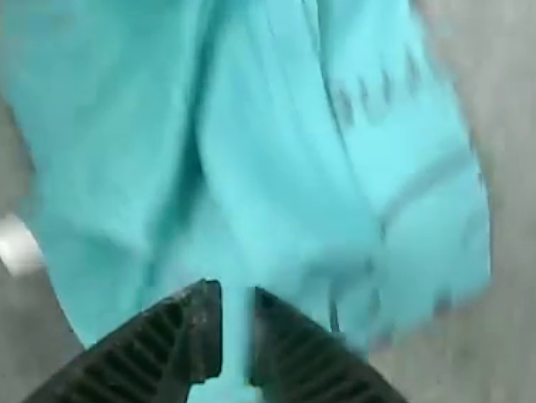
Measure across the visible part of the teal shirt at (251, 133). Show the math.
True size ≈ 16.6 cm
Edge pixels: (7, 268), (425, 38)
Size in pixels = sqrt((425 - 7)^2 + (268 - 38)^2) = 477 px
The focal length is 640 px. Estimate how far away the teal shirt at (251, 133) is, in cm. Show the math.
Distance = focal length * true size / size in pixels = 640 * 16.6 / 477 = 22.3 cm
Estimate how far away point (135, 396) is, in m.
0.097
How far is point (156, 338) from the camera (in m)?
0.112
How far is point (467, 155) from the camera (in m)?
0.228
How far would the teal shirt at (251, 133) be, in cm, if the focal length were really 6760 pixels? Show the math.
Distance = focal length * true size / size in pixels = 6760 * 16.6 / 477 = 235.3 cm
